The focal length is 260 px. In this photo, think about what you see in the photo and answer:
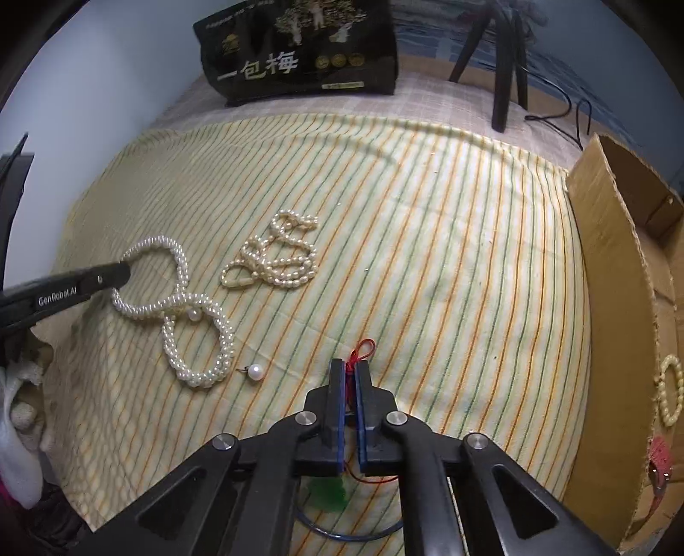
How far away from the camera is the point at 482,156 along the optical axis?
166 mm

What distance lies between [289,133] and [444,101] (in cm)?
17.4

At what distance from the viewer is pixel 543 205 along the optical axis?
145mm

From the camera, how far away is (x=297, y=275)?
14.4 cm

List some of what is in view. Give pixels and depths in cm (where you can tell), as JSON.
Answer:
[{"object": "thick white pearl necklace", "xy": [179, 273]}, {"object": "small cream pearl strand", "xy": [274, 261]}, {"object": "loose single pearl", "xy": [255, 371], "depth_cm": 12.4}, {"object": "open cardboard box", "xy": [615, 320]}, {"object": "bead bracelet", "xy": [669, 393]}, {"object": "red strap", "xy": [657, 457]}]

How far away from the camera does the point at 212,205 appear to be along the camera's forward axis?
18.0 cm

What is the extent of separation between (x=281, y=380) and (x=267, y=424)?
24mm

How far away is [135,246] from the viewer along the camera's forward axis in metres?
0.18

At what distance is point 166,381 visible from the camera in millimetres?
132

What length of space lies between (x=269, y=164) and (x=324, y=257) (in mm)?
105

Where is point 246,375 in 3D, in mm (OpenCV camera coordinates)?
(-51, 41, 128)

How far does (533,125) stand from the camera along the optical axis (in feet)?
0.64

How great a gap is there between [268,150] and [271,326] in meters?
0.16

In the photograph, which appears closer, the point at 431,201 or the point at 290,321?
the point at 290,321

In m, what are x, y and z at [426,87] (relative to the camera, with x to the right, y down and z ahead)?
(0.098, -0.253, 0.232)

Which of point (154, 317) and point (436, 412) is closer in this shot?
point (436, 412)

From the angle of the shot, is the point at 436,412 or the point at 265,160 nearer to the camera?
the point at 436,412

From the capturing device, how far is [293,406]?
119mm
